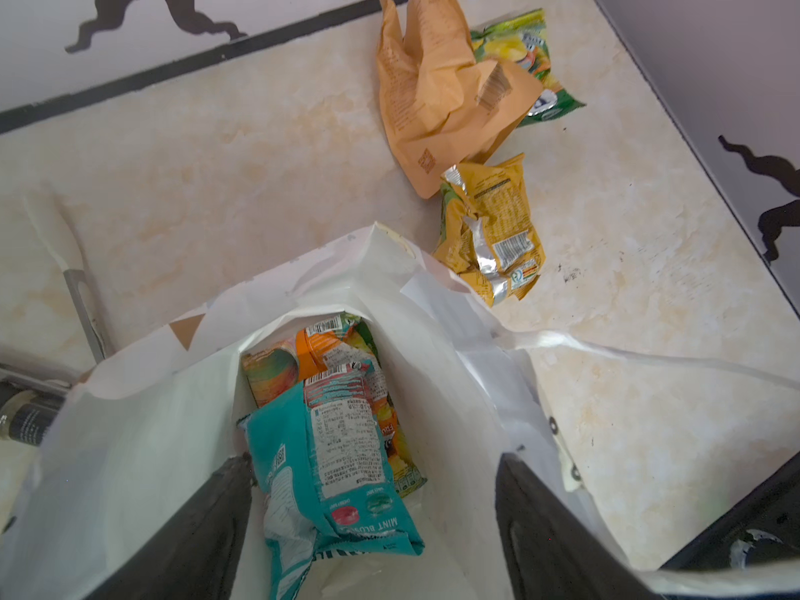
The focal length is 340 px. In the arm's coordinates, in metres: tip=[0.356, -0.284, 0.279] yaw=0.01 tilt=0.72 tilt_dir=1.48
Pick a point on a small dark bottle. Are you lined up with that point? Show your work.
Small dark bottle: at (9, 415)
Going straight down, the gripper lands at: (346, 416)
Gap right in the image: about -0.286 m
Gap up in the image: about -0.002 m
Image right, in the arm's axes = (cos(yaw), sin(yaw)) = (cos(0.01), sin(0.01)) = (1.000, 0.010)
Image up, in the arm's axes = (-sin(yaw), cos(yaw)) = (-0.010, 1.000)
Move = gap right * image right + gap up * image up = -0.286 * (1.000, 0.010) + (-0.002) * (-0.010, 1.000) = (-0.286, -0.005) m
Target = tip + move = (0.356, -0.284) + (-0.286, -0.005) = (0.070, -0.289) m
Distance to move = sqrt((-0.286)^2 + (-0.005)^2) = 0.286 m
Lined up (within 0.02 m)? 0.286 >= 0.02, so no
